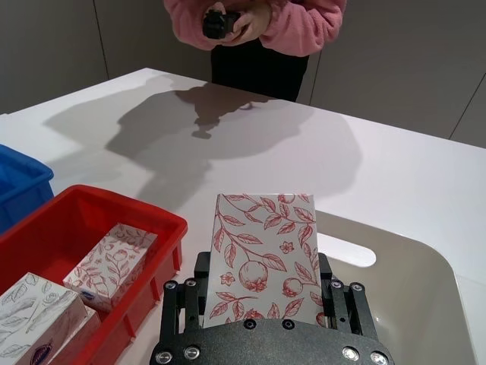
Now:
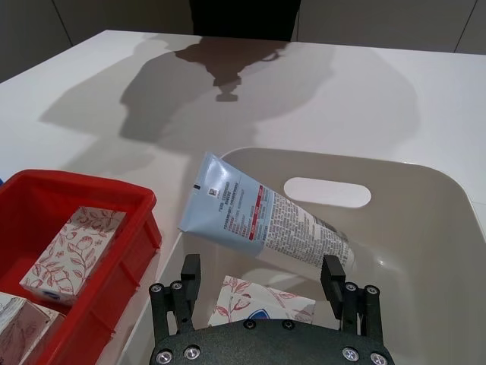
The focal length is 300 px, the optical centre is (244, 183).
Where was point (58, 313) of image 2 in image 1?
[94, 311]
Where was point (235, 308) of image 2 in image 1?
hidden
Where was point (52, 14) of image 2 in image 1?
[98, 44]
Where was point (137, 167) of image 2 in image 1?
[163, 196]
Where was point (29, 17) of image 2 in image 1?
[79, 43]
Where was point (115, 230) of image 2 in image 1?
[147, 248]
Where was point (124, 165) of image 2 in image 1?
[151, 192]
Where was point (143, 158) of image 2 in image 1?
[169, 188]
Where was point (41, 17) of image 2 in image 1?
[88, 45]
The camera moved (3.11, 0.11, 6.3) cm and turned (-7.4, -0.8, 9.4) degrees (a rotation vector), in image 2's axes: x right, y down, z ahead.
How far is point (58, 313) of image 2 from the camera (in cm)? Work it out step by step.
Same point in image 1: (94, 311)
Lens distortion: small
Without the rotation = (94, 311) rotated by (7.4, 0.8, -9.4) degrees = (125, 288)
Parallax in x = 125 - 58 = 67 px
Pixels from centre = 125 - 244 = -119 px
Depth = (focal length * move right - pixels from centre * move ahead) / parallax = (300 * 3.11 - (-119) * 6.3) / 67 = (933 - (-749.7)) / 67 = 1682.7 / 67 = 25.1 cm
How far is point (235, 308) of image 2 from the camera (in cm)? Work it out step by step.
Same point in image 1: hidden, so can't triangulate
Estimated depth: about 19.5 cm
